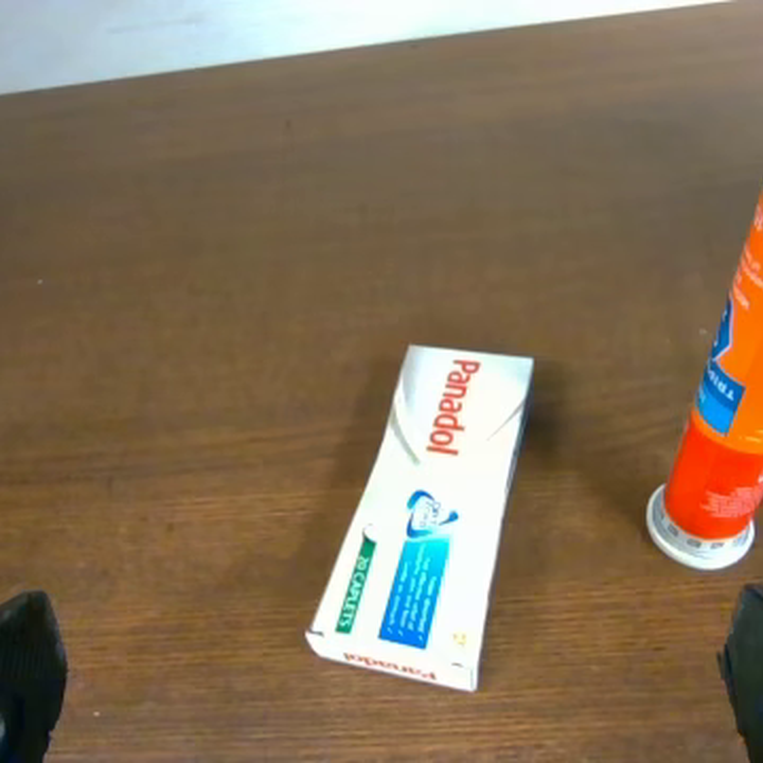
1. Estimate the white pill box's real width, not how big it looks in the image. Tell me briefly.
In reality, the white pill box is 0.046 meters wide.
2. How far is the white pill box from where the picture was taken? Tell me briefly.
The depth of the white pill box is 0.203 meters.
